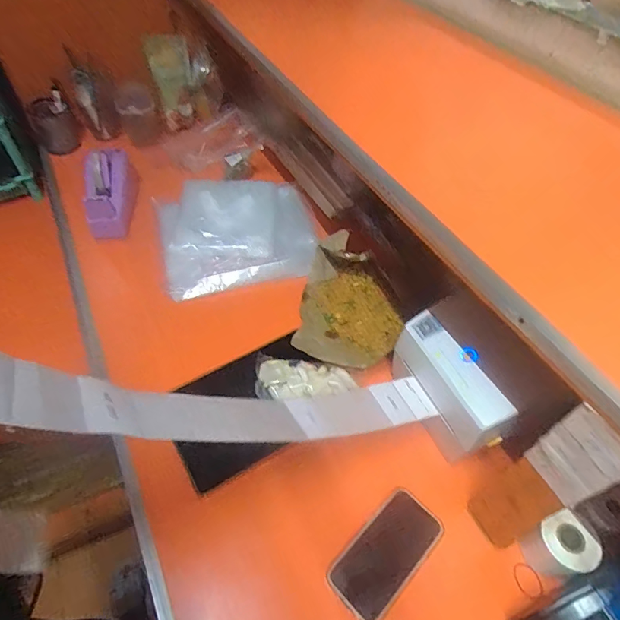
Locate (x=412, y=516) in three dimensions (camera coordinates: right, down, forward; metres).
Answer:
(0.132, 0.265, 0.545)

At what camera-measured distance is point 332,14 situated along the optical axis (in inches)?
45.27

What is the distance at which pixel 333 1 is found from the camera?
3.614 feet

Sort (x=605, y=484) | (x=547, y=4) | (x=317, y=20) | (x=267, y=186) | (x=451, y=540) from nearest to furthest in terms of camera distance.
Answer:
(x=605, y=484)
(x=451, y=540)
(x=547, y=4)
(x=267, y=186)
(x=317, y=20)

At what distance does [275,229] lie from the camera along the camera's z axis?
2.803 ft

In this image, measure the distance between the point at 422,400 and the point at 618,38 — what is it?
0.571m

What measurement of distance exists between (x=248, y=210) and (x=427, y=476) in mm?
594

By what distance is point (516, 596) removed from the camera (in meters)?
0.507

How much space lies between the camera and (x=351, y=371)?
64.2 cm

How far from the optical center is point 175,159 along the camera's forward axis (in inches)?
42.18

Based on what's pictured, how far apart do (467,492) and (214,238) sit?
618mm

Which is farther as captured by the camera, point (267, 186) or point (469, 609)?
point (267, 186)

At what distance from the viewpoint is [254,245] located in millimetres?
825

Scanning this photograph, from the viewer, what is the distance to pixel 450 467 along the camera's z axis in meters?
0.590

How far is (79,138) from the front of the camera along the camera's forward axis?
1019 millimetres

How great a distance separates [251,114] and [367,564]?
3.075 ft

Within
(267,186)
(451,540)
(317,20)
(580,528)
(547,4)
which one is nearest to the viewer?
(580,528)

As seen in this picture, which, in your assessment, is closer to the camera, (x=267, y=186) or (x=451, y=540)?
(x=451, y=540)

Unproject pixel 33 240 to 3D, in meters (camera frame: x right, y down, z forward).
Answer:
(-0.706, -0.177, 1.083)

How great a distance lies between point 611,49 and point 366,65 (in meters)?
0.969

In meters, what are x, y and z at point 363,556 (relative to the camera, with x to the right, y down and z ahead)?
(0.065, 0.301, 0.519)

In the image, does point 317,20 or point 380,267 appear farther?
point 317,20

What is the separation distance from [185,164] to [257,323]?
443mm
